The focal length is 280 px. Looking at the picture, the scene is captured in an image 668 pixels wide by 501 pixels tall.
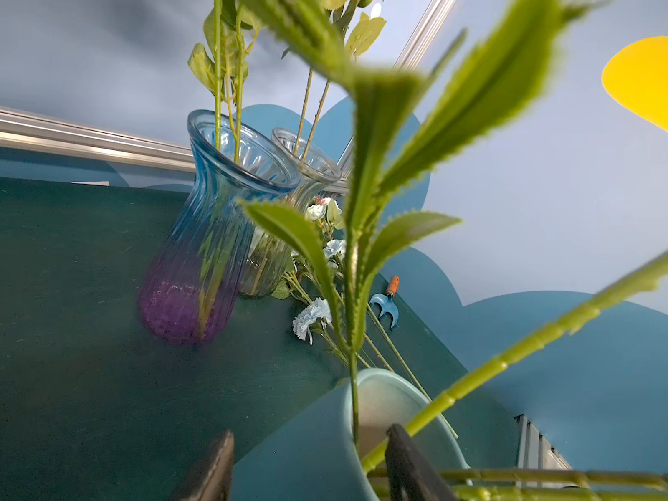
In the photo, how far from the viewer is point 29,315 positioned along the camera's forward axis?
0.771 ft

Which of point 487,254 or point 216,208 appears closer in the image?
point 216,208

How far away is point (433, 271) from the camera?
0.710 meters

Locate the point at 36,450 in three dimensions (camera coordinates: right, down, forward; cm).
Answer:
(-22.3, 13.9, 18.1)

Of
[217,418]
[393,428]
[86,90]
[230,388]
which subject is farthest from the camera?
[86,90]

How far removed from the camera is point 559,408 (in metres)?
0.609

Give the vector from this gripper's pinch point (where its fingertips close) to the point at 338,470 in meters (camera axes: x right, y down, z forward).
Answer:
(0.009, 0.021, 0.009)

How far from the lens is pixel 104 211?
0.366 m

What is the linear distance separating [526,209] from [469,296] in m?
0.205

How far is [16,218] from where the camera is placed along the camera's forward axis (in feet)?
0.949

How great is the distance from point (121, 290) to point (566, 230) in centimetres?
74.2

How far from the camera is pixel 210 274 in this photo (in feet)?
0.870

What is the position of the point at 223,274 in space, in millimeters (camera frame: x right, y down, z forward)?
(-113, 24, 276)

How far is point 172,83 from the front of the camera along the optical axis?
0.399 m

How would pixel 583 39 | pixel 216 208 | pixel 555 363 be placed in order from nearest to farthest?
1. pixel 216 208
2. pixel 583 39
3. pixel 555 363

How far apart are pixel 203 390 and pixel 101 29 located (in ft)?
1.318

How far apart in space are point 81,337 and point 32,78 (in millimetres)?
285

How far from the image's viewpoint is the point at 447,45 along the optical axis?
2.085 feet

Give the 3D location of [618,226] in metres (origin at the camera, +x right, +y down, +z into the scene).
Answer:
(0.498, -0.038, 0.541)

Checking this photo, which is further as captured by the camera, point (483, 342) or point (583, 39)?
point (483, 342)

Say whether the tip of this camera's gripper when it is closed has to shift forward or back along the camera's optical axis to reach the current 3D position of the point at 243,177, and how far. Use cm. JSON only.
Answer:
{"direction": "forward", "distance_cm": 11.5}

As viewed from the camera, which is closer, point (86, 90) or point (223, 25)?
point (223, 25)

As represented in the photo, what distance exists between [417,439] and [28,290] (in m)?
0.363

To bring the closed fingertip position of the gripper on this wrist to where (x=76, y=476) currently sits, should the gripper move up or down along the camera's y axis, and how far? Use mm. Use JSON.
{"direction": "down", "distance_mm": 102}

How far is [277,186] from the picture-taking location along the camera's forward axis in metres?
0.223

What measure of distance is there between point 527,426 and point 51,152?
0.928m

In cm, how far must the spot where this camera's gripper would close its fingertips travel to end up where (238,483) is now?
8.5
